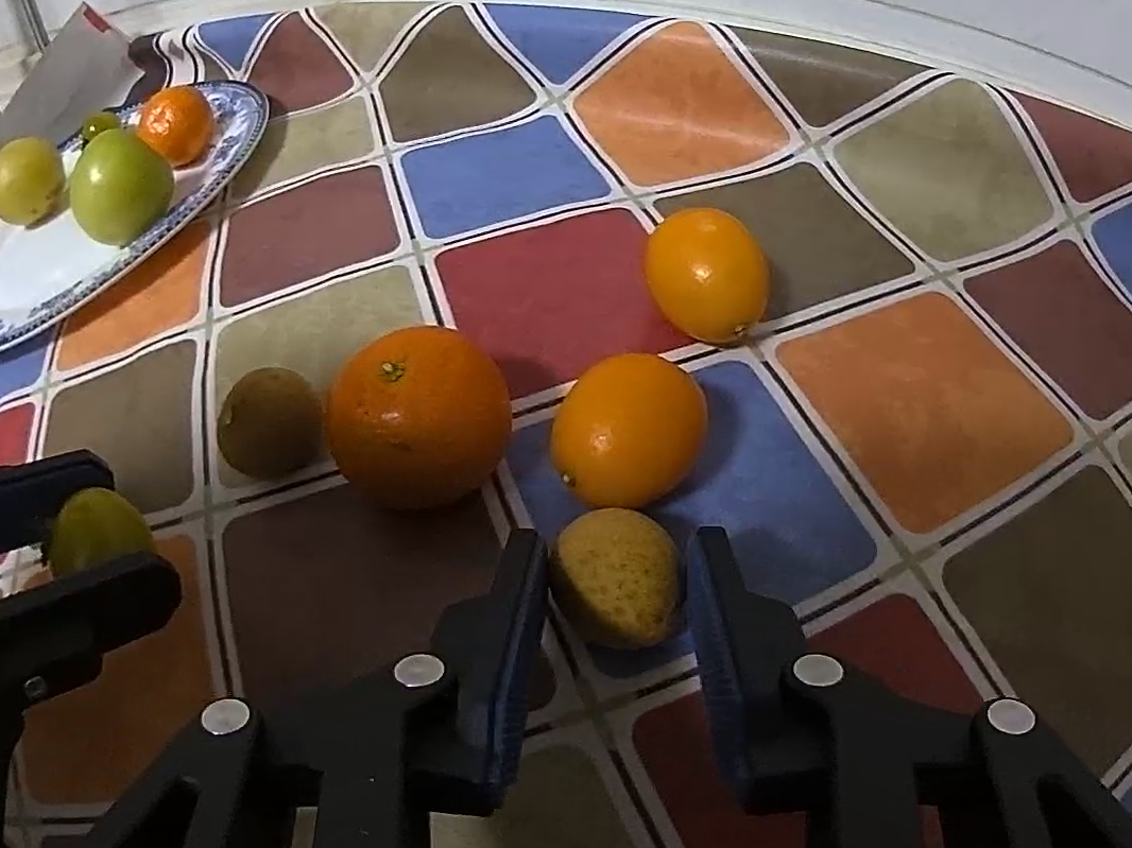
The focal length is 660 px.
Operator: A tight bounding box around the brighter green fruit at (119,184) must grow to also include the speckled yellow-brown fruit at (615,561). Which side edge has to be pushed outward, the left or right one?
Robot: right
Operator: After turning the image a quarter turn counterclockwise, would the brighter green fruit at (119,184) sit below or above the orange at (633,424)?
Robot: below
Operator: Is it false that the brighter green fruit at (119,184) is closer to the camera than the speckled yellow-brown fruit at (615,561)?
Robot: yes
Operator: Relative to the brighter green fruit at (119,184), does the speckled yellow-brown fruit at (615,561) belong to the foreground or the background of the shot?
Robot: the foreground
